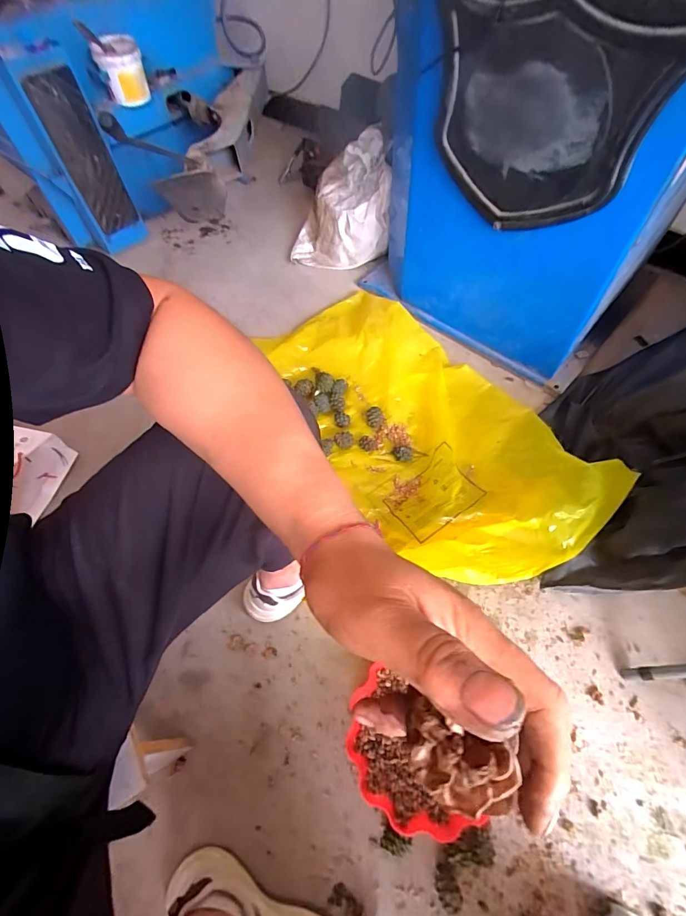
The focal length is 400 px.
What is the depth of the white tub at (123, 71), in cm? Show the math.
Endpoints: (106, 35), (142, 106)
Real span ≈ 21.4 cm
Span in the image = √((142 − 106)² + (106 − 35)²) = 80 px
Distance from the camera = focal length × real span ÷ span in the image = 400 × 21.4 ÷ 80 = 107.0 cm
